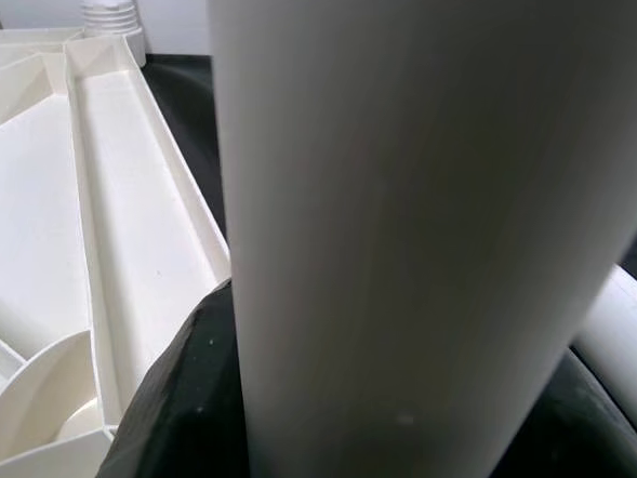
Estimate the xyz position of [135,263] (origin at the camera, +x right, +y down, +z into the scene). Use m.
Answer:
(-0.088, 0.012, 0.209)

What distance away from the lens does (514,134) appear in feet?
0.150

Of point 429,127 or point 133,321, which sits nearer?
point 429,127

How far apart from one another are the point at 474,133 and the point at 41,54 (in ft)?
1.556

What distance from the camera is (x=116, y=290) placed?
0.625 feet

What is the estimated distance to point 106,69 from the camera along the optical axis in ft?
1.451

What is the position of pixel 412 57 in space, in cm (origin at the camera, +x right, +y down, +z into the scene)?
(0.9, -1.8, 4.3)

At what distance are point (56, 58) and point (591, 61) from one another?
18.49 inches

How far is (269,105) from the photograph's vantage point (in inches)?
1.92

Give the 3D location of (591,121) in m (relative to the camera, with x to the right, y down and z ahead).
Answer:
(0.027, -0.012, 0.045)

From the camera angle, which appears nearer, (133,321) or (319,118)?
(319,118)

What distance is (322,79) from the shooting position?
4.6cm

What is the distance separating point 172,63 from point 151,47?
0.082ft

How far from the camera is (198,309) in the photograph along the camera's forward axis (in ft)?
0.225

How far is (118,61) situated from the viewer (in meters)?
0.453

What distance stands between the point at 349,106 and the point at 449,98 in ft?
0.033

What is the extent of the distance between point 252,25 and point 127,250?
194 mm

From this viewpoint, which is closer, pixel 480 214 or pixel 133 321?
pixel 480 214

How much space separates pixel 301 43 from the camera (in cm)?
4.5

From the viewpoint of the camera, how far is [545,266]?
0.173 ft
